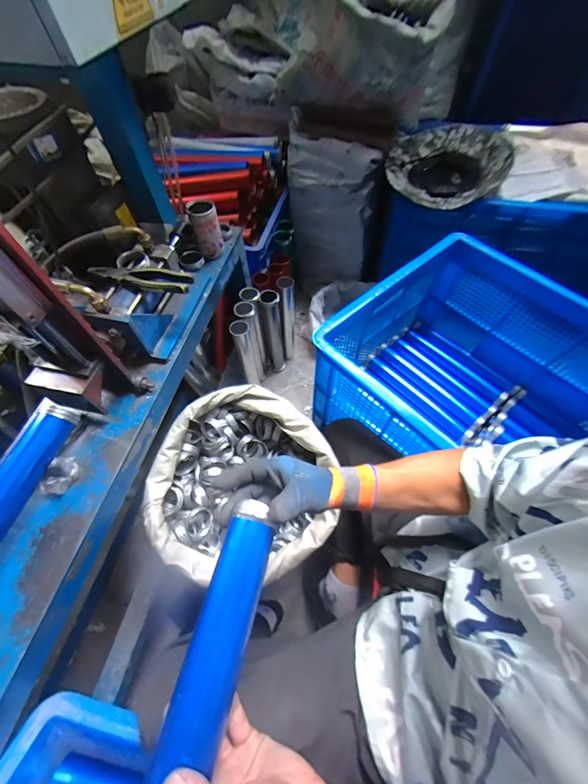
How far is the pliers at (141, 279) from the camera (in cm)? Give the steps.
Edges: (89, 273), (193, 283)
Actual size parallel to the image plane ≈ 20.1 cm
Size in pixels = √((193 - 89)² + (283 - 273)²) = 104 px
Focal length ≈ 300 px
Depth = focal length × actual size / size in pixels = 300 × 20.1 / 104 = 58.0 cm
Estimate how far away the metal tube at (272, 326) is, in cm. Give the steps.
Edges: (267, 289), (275, 372)
Actual size parallel to the image plane ≈ 28.2 cm
Size in pixels = √((275 - 267)² + (372 - 289)²) = 83 px
Depth = focal length × actual size / size in pixels = 300 × 28.2 / 83 = 101.9 cm
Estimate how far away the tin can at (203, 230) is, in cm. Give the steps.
Edges: (198, 200), (214, 259)
Actual size parallel to the image plane ≈ 14.5 cm
Size in pixels = √((214 - 198)² + (259 - 200)²) = 61 px
Depth = focal length × actual size / size in pixels = 300 × 14.5 / 61 = 71.3 cm
